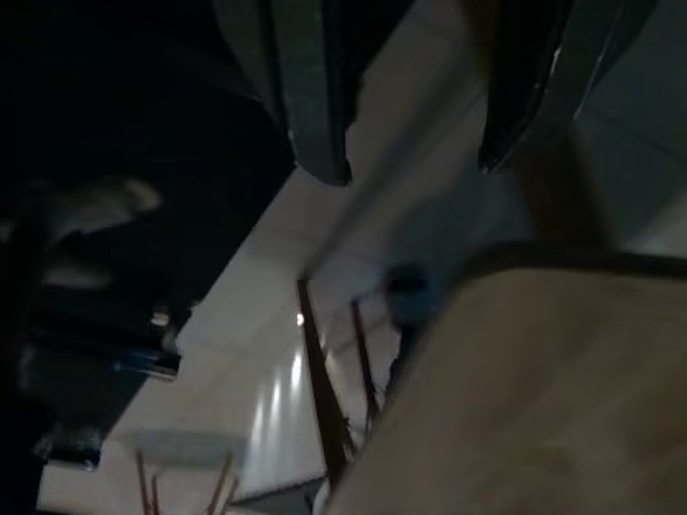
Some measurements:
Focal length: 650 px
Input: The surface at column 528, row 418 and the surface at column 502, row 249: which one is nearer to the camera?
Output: The surface at column 502, row 249.
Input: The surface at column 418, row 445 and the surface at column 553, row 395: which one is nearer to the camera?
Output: The surface at column 553, row 395.
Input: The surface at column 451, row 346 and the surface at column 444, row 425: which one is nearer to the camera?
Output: The surface at column 451, row 346.
